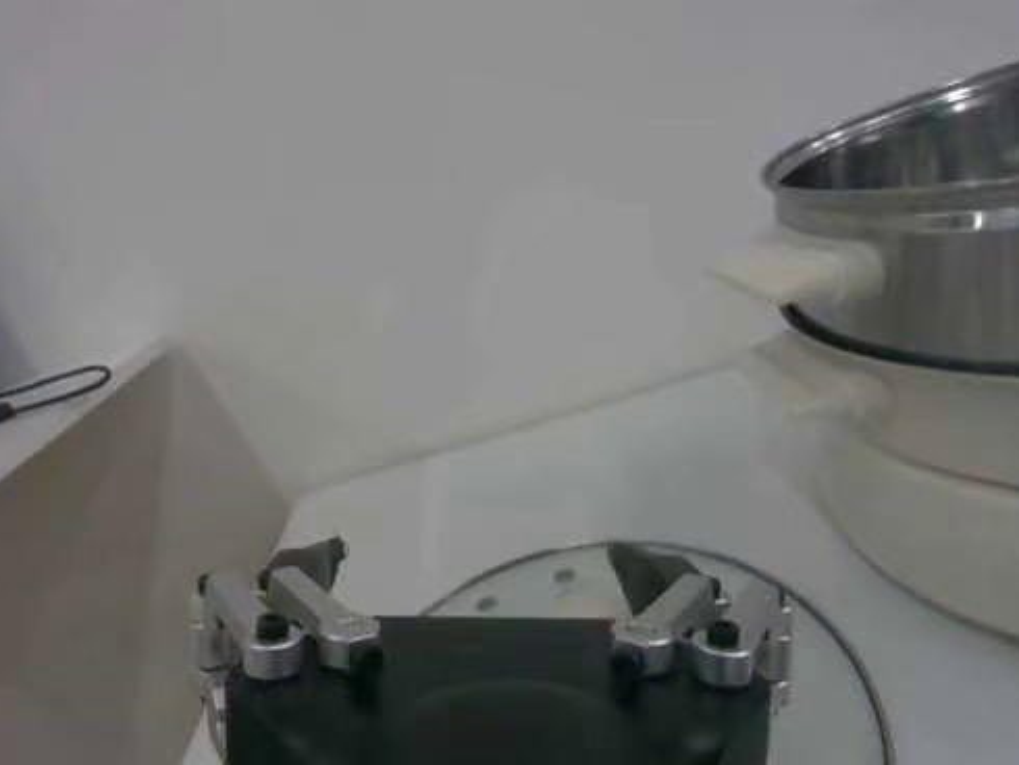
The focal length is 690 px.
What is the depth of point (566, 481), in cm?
56.5
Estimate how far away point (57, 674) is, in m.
0.807
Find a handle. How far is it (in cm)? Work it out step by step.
Location: (820, 271)
Endpoints: (731, 257), (882, 283)
Span in pixels = sqrt((882 - 731)**2 + (283 - 257)**2) = 153 px
True span ~ 6.9 cm
Depth = focal length * true span / span in pixels = 690 * 6.9 / 153 = 31.1 cm
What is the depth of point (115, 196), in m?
0.618
